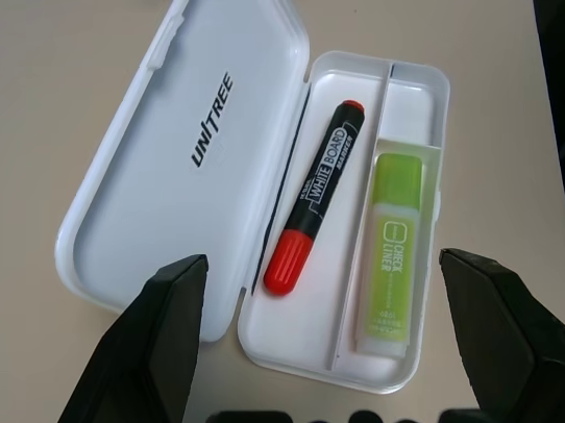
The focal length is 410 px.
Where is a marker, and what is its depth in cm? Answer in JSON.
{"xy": [303, 224], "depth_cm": 20.8}
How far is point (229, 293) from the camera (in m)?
0.192
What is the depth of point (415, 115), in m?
0.256
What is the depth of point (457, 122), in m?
0.259
